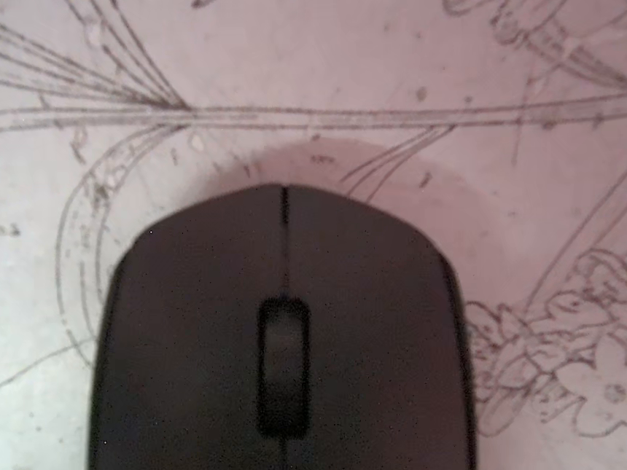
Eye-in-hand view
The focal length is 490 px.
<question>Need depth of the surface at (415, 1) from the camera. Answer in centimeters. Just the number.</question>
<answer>8.8</answer>
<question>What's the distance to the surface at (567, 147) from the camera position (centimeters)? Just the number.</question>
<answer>9.3</answer>
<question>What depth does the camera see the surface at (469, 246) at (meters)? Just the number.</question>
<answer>0.094</answer>
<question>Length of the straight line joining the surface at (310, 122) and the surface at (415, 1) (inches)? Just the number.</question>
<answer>1.0</answer>
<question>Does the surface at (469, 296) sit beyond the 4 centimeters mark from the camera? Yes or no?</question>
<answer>Yes.</answer>
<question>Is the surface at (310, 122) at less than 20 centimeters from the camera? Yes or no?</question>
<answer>Yes.</answer>
